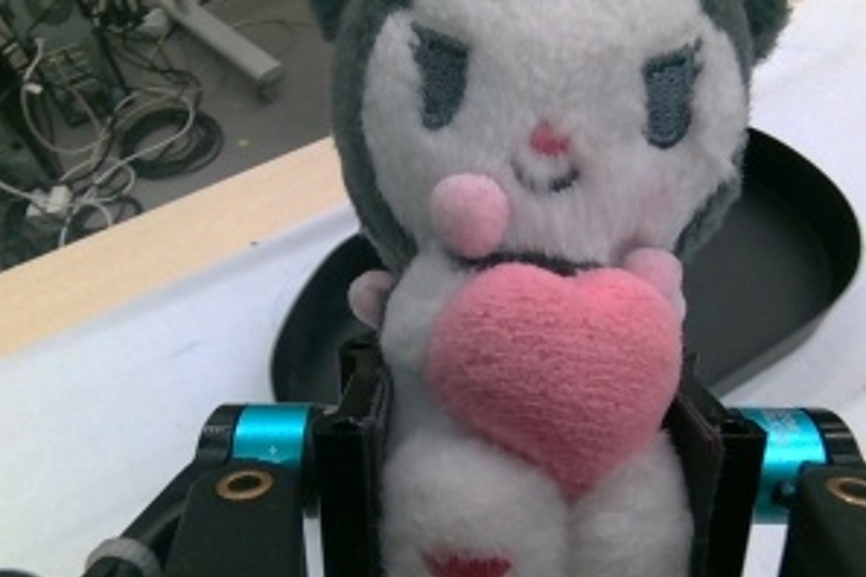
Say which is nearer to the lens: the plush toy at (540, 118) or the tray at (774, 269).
plush toy

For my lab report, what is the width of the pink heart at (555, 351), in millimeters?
23

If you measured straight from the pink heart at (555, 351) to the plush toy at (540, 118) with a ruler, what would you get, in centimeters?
2.4

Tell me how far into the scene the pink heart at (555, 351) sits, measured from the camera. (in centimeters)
5.7

